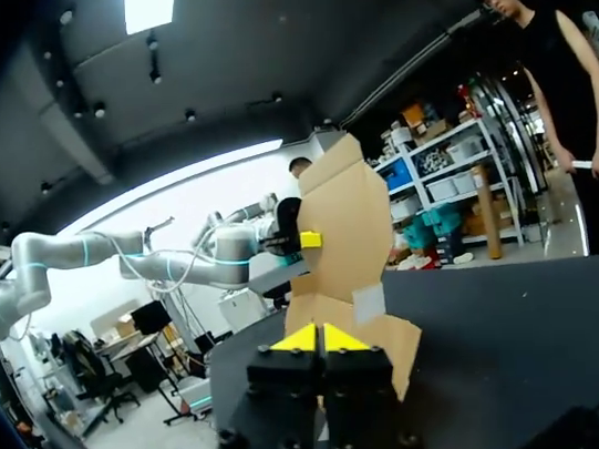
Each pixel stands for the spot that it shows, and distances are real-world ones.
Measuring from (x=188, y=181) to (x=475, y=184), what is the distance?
385.5cm

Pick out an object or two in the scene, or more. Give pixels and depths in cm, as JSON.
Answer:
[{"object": "box", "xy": [347, 230], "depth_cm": 30.6}]

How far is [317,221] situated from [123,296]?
3510 mm

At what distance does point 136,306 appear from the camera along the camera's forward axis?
257.3cm

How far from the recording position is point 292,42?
2.238 metres

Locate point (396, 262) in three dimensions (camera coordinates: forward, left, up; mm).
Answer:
(3016, -1362, -523)

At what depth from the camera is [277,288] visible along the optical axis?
1.483 m

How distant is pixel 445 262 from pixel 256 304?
7.779ft

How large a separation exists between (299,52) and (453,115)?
6.825 feet

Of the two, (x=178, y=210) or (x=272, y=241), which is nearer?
(x=272, y=241)

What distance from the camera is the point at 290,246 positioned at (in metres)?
0.459

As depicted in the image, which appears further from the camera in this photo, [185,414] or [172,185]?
[172,185]

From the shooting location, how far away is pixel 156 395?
1728 mm

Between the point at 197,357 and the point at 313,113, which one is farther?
the point at 313,113

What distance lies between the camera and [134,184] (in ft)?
9.501

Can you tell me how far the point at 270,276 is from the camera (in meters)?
2.034

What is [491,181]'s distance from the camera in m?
1.831

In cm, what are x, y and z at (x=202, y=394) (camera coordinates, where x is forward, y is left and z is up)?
(128.5, 76.9, -124.7)
